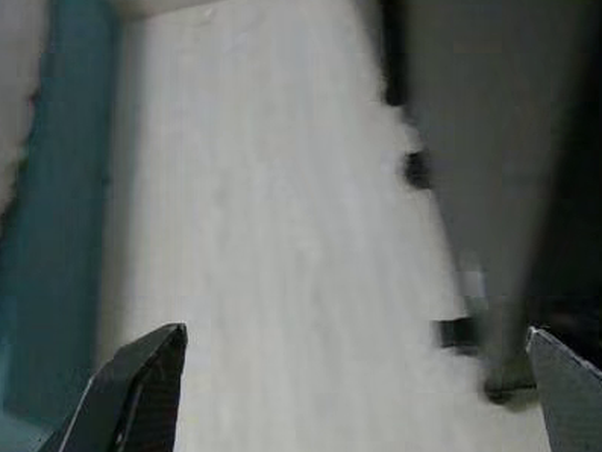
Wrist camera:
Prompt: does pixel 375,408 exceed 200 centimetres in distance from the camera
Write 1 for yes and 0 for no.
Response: 0

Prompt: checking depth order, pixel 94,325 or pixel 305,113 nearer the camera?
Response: Pixel 94,325

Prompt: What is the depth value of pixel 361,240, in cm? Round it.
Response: Approx. 90 centimetres

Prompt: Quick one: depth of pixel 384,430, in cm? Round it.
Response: Approx. 73 centimetres

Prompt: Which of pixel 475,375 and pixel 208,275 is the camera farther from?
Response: Pixel 208,275

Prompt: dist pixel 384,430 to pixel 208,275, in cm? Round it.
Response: Approx. 35 centimetres

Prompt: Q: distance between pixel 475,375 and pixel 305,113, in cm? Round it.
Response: Approx. 53 centimetres

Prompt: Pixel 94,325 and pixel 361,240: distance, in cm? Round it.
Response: Approx. 41 centimetres

